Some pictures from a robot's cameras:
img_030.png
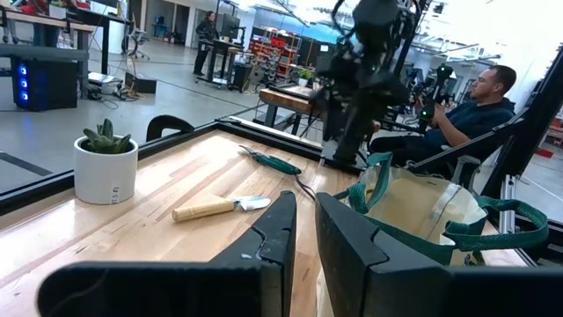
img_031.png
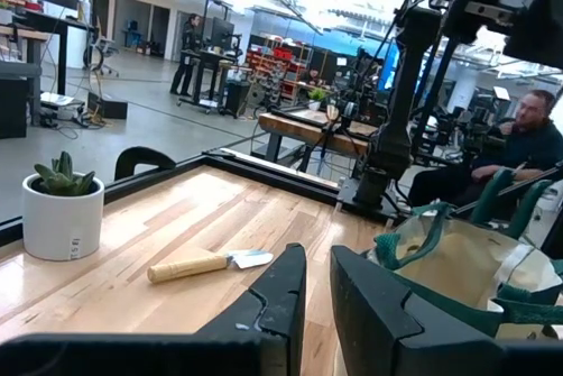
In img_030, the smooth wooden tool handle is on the left.
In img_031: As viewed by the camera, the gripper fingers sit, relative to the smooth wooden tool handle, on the right.
